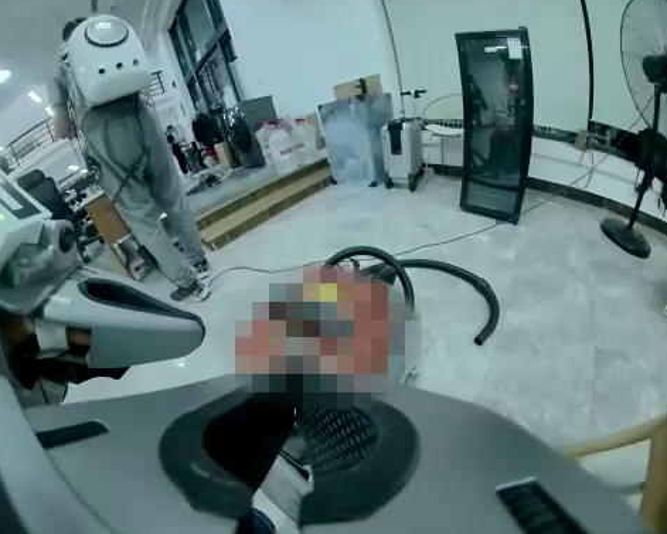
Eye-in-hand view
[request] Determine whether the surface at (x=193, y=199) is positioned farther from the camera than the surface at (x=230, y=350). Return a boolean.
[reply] True
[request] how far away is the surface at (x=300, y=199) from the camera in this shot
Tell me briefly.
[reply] It's 1.8 m away.
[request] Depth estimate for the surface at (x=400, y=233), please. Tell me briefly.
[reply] 1.2 m, roughly.
